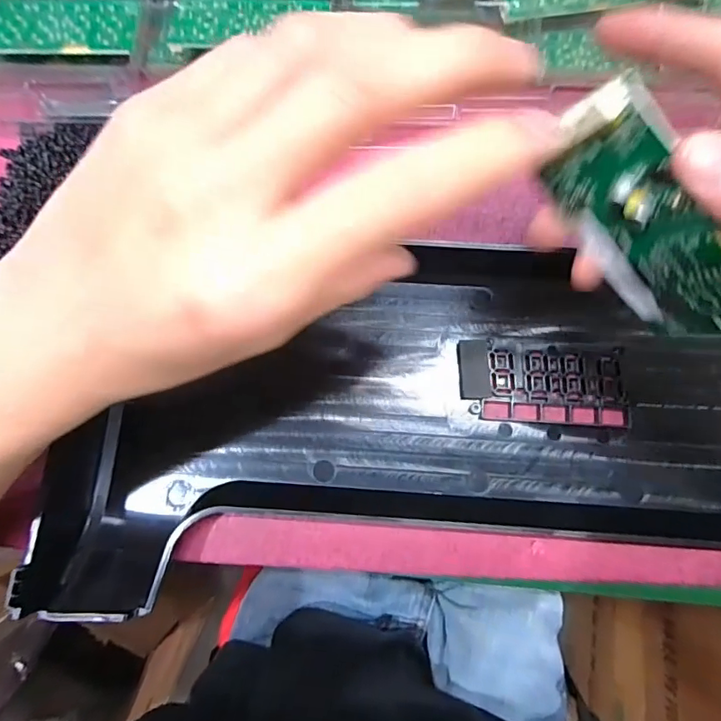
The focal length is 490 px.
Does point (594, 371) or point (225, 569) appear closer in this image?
point (594, 371)

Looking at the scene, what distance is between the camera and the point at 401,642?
0.413 m

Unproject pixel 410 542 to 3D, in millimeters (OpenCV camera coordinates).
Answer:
(27, 94, 264)

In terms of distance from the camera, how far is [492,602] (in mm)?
399

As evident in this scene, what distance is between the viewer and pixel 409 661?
40.4cm

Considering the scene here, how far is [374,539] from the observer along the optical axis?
0.866 ft

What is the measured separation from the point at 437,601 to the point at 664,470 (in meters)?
0.240

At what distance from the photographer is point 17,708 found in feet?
2.780

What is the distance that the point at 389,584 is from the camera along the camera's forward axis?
1.401 ft

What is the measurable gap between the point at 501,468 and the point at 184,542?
171 millimetres

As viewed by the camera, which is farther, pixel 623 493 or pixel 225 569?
pixel 225 569

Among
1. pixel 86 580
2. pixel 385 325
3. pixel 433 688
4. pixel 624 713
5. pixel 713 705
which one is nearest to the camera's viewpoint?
pixel 86 580

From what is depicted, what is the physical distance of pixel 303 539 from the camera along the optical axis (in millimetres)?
264

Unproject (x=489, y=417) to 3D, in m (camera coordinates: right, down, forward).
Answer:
(0.071, 0.031, 0.269)

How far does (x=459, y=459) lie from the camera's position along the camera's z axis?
0.265 m

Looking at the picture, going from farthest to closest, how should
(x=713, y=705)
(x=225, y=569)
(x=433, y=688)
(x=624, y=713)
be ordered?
(x=225, y=569) → (x=624, y=713) → (x=713, y=705) → (x=433, y=688)

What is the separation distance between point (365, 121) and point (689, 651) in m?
0.763

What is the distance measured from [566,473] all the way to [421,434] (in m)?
0.079

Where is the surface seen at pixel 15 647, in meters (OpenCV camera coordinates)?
(-0.566, 0.468, 0.858)

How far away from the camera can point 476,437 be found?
0.876ft

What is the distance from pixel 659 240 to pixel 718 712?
0.651 m

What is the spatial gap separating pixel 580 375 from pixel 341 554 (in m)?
0.160

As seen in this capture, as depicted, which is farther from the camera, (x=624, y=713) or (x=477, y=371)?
(x=624, y=713)
